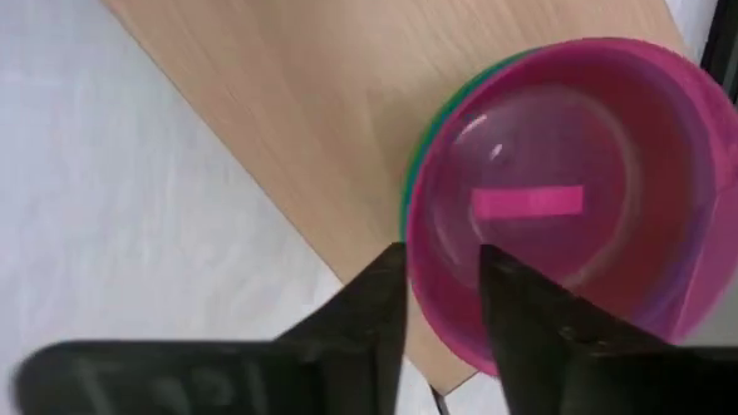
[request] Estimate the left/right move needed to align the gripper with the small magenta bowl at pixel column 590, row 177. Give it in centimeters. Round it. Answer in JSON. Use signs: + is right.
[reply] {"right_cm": 6}
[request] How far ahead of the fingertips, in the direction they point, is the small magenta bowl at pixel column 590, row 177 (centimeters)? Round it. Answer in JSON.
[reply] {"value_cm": 5}
